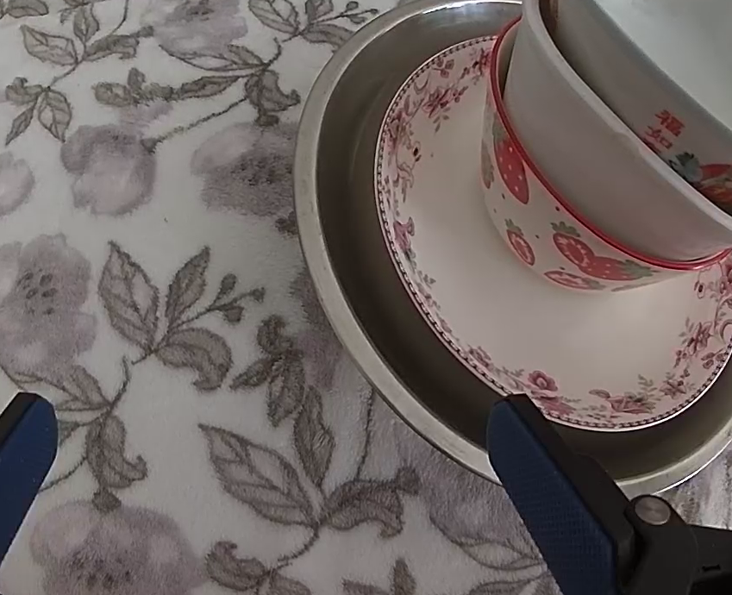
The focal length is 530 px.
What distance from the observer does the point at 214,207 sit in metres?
0.240

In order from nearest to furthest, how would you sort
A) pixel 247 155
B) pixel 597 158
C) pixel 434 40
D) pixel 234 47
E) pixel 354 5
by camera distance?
1. pixel 597 158
2. pixel 434 40
3. pixel 247 155
4. pixel 234 47
5. pixel 354 5

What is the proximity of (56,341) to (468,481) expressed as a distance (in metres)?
0.191

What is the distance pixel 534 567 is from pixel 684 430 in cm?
8.6

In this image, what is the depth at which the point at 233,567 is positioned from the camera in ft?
0.621

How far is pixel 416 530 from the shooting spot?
203mm

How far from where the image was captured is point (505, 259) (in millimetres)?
212

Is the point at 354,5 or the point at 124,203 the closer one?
the point at 124,203

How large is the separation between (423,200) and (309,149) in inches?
2.05

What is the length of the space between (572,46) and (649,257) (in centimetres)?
6.6

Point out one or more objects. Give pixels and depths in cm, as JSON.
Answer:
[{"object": "plain white bowl", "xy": [572, 140], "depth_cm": 13.0}, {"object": "steel plate", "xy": [348, 260], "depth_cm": 17.5}, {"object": "pale blue bowl", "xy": [702, 61], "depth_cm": 15.1}, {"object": "pink-flowered plate", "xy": [452, 278], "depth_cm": 20.1}, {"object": "strawberry bowl", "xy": [529, 217], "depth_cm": 16.8}]

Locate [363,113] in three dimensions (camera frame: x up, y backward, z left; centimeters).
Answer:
(7.2, -19.9, 0.0)

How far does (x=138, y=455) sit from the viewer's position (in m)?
0.199

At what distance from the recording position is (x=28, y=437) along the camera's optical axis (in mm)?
87

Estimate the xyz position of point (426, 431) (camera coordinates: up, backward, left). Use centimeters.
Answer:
(-4.1, -15.7, -1.9)

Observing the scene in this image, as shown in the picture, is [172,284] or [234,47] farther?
[234,47]

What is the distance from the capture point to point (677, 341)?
0.666 feet

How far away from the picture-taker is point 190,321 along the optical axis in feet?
0.725
